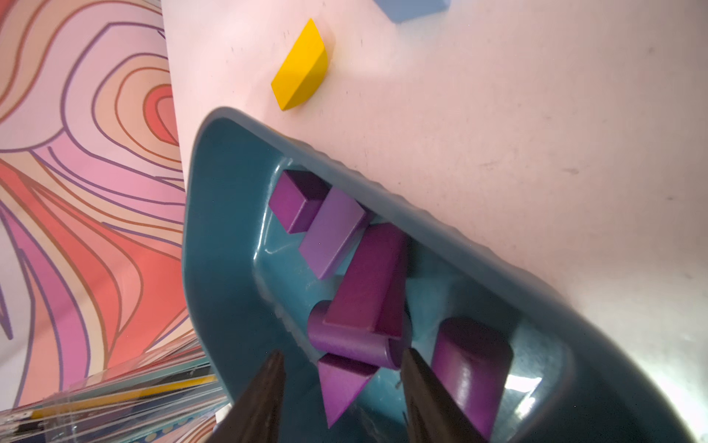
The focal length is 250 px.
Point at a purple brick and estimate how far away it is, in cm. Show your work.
Position in the image: (298, 196)
Endpoints: (274, 189), (317, 212)
Size in pixels = √((317 - 274)² + (212 - 189)²) = 49 px
Physical size ≈ 3.5 cm
Distance from the camera = focal length × physical size / size in pixels = 250 × 3.5 / 49 = 17.9 cm
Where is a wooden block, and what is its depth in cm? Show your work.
Position in the image: (298, 79)
Endpoints: (281, 108), (321, 39)
Size in pixels = √((321 - 281)² + (108 - 39)²) = 80 px
Physical size ≈ 5.3 cm
Distance from the camera = focal length × physical size / size in pixels = 250 × 5.3 / 80 = 16.6 cm
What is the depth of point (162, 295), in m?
0.386
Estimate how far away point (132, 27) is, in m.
0.384
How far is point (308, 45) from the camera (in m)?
0.167
